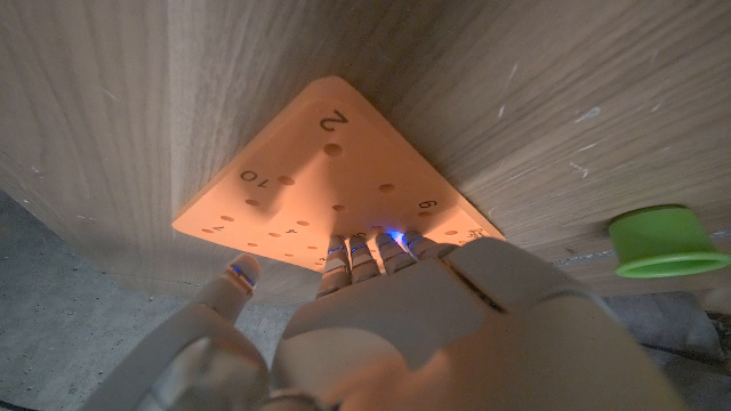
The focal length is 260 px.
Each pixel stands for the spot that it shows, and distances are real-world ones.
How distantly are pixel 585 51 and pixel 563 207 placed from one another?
83mm

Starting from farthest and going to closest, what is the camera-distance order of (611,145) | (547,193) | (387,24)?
(547,193)
(611,145)
(387,24)

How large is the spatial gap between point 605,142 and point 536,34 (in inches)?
2.14

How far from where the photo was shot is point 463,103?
81 millimetres

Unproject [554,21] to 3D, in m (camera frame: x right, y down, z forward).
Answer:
(0.046, -0.041, 0.060)

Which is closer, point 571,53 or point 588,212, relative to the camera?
point 571,53

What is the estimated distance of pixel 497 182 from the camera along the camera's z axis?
11.3 cm

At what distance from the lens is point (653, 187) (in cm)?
11.0

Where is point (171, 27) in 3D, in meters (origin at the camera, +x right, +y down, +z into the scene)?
(-0.050, -0.045, 0.068)

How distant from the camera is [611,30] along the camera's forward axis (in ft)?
0.201

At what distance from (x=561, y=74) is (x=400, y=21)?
47 mm

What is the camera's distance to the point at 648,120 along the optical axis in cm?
8.2

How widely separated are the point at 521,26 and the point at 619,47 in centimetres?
2.6

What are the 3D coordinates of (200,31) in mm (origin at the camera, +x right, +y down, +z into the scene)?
(-42, -44, 68)

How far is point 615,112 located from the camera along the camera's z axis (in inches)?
3.15

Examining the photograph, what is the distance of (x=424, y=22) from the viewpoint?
0.063 m

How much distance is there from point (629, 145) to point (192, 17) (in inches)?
5.62

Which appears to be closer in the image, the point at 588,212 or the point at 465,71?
the point at 465,71

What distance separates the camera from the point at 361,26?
0.065 m

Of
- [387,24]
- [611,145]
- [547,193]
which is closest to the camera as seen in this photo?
[387,24]

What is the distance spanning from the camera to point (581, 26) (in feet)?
0.200

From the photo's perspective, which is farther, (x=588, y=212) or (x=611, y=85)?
(x=588, y=212)

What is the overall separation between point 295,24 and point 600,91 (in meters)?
0.088
